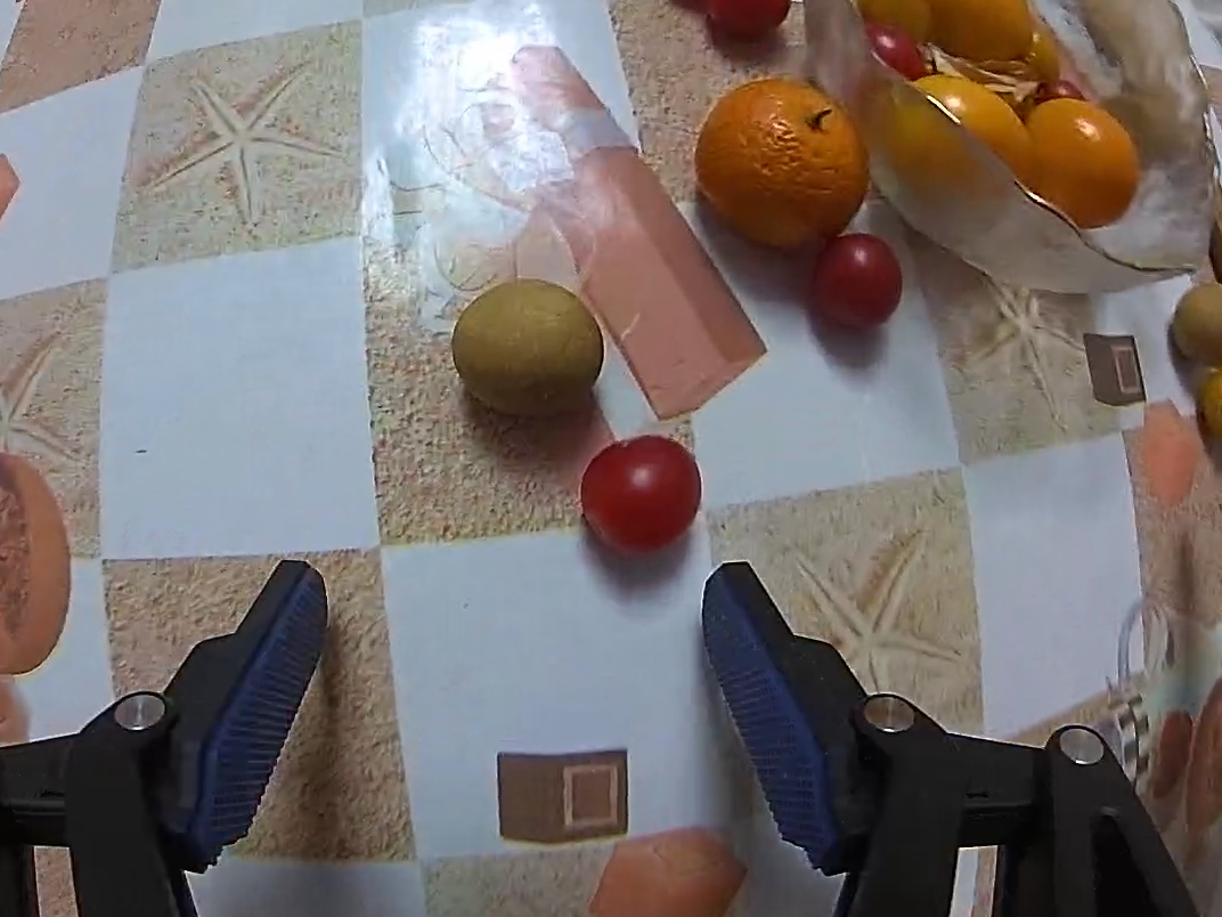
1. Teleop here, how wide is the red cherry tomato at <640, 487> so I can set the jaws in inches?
0.8 inches.
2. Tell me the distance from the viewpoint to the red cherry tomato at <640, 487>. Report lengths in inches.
4.6 inches.
